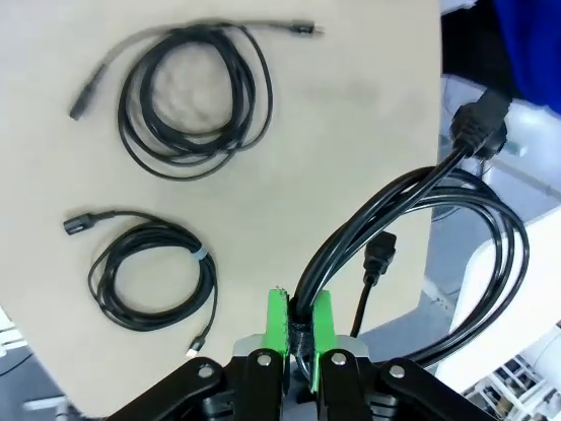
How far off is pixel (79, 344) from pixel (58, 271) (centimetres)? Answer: 11.5
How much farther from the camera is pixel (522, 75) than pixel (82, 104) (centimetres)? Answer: 20.8
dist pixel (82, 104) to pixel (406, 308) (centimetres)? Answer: 56.6
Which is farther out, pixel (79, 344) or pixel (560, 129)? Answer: pixel (560, 129)
